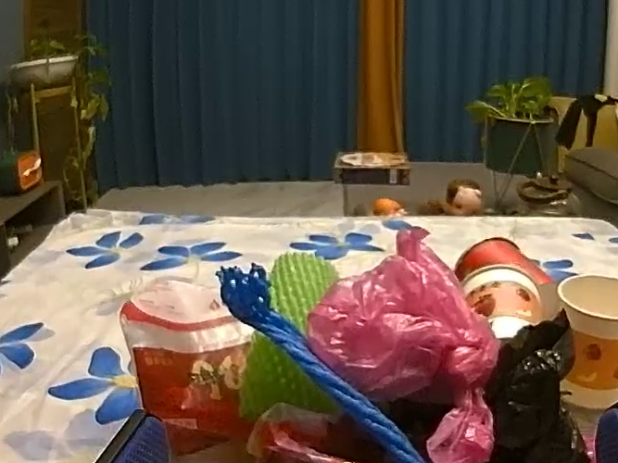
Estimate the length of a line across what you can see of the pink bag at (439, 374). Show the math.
True size ≈ 10.5 cm
Endpoints: (356, 276), (493, 436)
Size in pixels = √((493 - 356)² + (436 - 276)²) = 211 px
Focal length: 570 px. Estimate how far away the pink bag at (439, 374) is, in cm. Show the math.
Distance = focal length × true size / size in pixels = 570 × 10.5 / 211 = 28.4 cm
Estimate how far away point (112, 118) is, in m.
3.134
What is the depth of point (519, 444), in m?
0.252
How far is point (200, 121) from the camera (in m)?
3.215
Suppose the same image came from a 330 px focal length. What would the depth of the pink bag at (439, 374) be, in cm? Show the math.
Distance = focal length × true size / size in pixels = 330 × 10.5 / 211 = 16.4 cm
